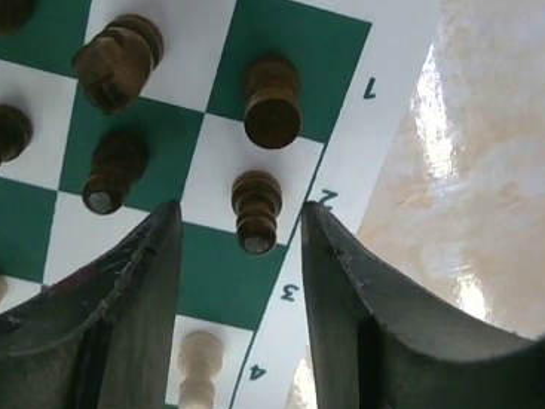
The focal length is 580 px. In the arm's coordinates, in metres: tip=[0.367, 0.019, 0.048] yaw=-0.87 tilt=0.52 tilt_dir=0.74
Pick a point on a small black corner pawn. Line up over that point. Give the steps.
Small black corner pawn: pixel (257, 210)
Where the gripper would land: (244, 180)
Error right in the image ≈ 0.005 m
Error up in the image ≈ -0.004 m
Image right, in the arm's axes = (cos(yaw), sin(yaw)) = (cos(-0.87), sin(-0.87)) = (0.645, -0.764)
Image up, in the arm's axes = (-sin(yaw), cos(yaw)) = (0.764, 0.645)
Move = error right * image right + error up * image up = 0.005 * (0.645, -0.764) + (-0.004) * (0.764, 0.645) = (0.000, -0.006) m
New position = tip + move = (0.367, 0.019) + (0.000, -0.006) = (0.367, 0.013) m
Distance to move = sqrt(0.000^2 + (-0.006)^2) = 0.006 m
Lined up already (within 0.02 m)? 0.006 < 0.02, so yes
